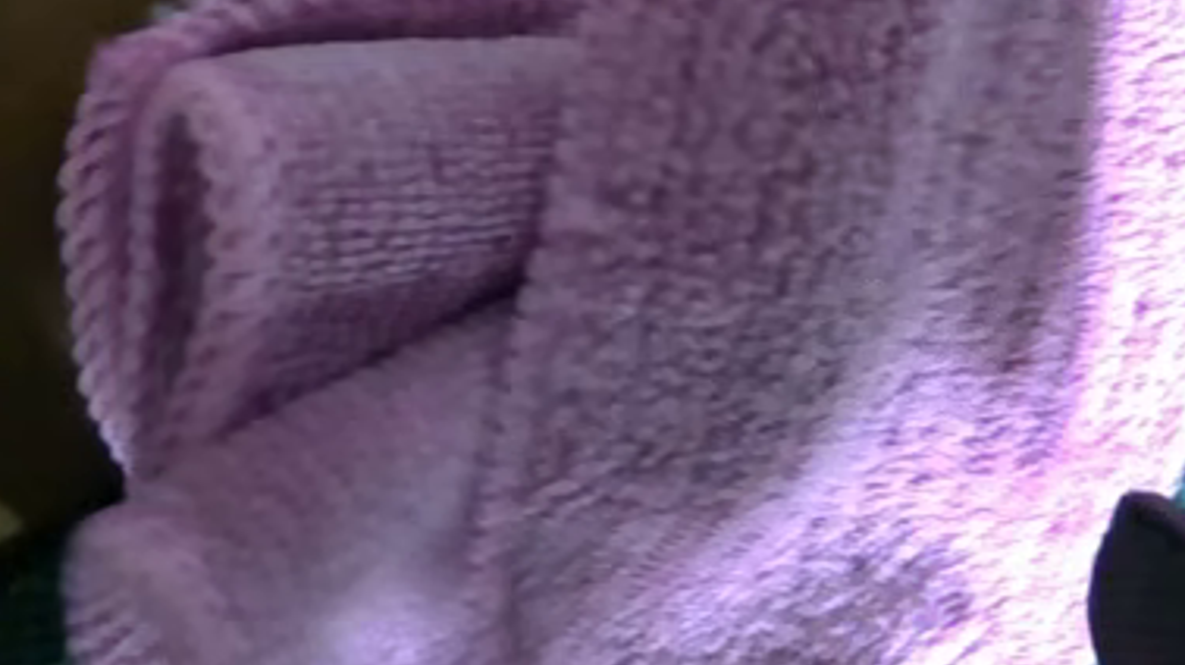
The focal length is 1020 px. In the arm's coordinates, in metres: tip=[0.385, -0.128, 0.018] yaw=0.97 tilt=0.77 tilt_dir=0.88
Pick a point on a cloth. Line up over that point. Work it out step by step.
Cloth: at (656, 271)
Where the gripper would land: (607, 544)
Offset right in the image ~ 0.003 m
Offset up in the image ~ 0.030 m
Image right, in the arm's axes = (cos(yaw), sin(yaw)) = (cos(0.97), sin(0.97)) = (0.565, 0.825)
Image up, in the arm's axes = (-sin(yaw), cos(yaw)) = (-0.825, 0.565)
Move = offset right * image right + offset up * image up = 0.003 * (0.565, 0.825) + 0.030 * (-0.825, 0.565) = (-0.023, 0.019) m
Target = tip + move = (0.385, -0.128) + (-0.023, 0.019) = (0.362, -0.109) m
Length of the move = sqrt((-0.023)**2 + 0.019**2) = 0.030 m
Already lined up (within 0.02 m)? 0.030 >= 0.02, so no
